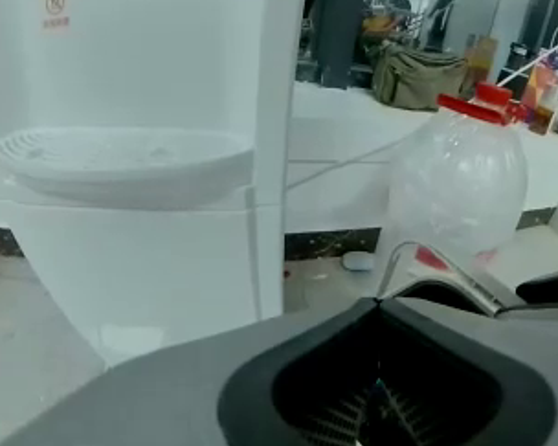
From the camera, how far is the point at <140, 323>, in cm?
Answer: 37.0 centimetres
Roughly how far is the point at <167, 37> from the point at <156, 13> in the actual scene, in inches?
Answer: 0.8 inches
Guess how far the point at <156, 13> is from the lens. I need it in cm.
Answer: 17.2 centimetres
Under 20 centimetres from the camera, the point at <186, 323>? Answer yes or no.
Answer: no
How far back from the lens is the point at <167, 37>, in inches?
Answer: 7.2 inches
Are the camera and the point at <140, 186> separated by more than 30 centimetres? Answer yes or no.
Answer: no
